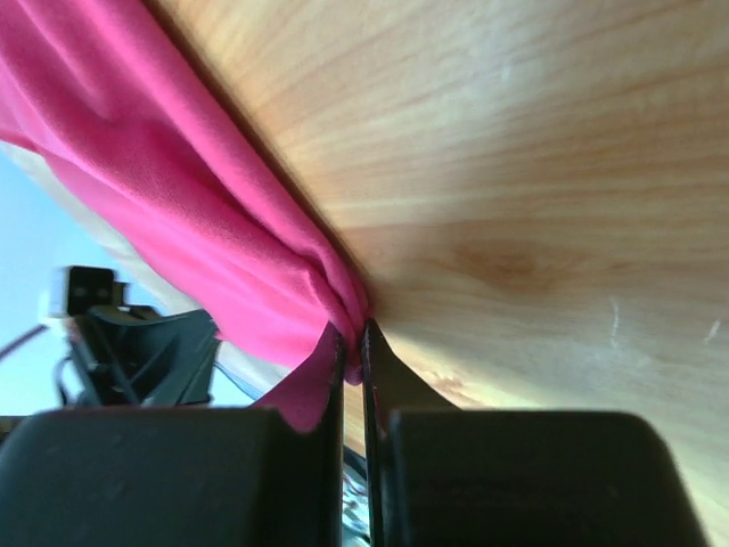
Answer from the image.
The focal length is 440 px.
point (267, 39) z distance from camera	8 cm
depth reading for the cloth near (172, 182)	13 cm
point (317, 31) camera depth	7 cm
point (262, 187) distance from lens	12 cm
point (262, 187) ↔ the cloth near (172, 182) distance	3 cm
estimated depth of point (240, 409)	3 cm
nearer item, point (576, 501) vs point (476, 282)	point (576, 501)
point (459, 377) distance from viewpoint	14 cm
